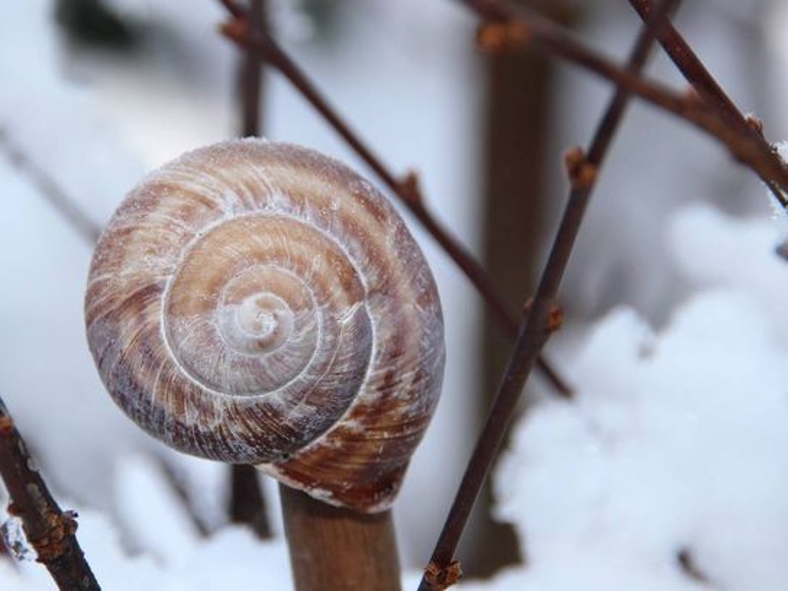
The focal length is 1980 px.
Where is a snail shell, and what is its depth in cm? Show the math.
Location: (271, 319)
Opposite edges: (132, 191), (413, 449)
Apparent size = √((413 - 132)² + (449 - 191)²) = 381 px
Physical size ≈ 3.5 cm
Distance = focal length · physical size / apparent size = 1980 · 3.5 / 381 = 18.2 cm
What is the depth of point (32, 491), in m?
0.160
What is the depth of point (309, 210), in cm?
18.1
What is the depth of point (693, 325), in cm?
22.8
